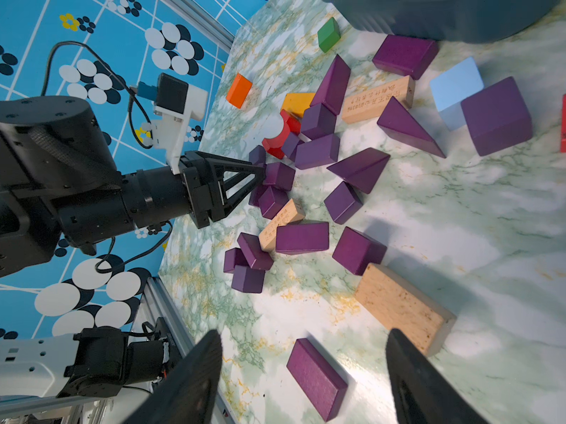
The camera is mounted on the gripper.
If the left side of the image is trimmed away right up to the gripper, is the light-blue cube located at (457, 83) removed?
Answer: no
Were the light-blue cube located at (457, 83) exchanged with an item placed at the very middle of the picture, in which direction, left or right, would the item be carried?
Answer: right
